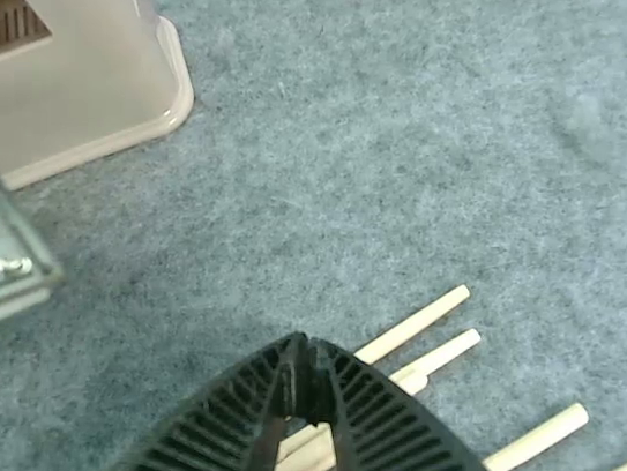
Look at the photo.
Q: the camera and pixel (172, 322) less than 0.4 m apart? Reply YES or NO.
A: YES.
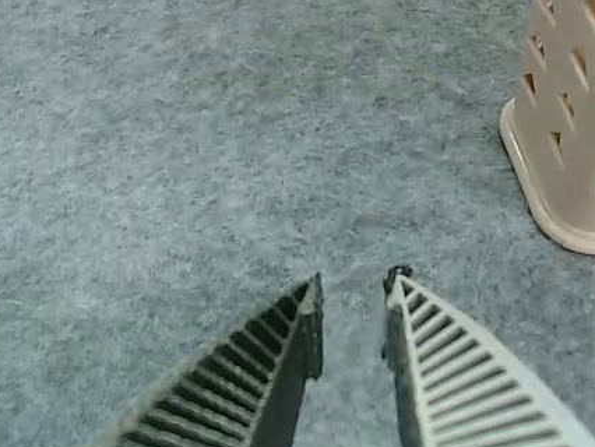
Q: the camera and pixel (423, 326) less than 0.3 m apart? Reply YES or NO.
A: YES.
